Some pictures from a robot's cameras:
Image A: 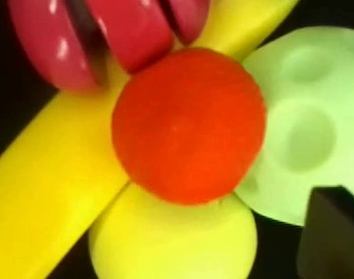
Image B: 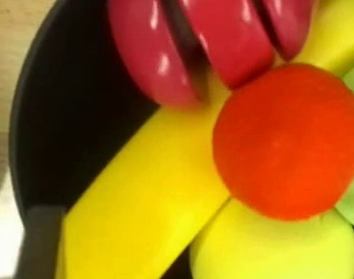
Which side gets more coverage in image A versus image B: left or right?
right
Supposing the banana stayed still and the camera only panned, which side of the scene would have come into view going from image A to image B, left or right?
left
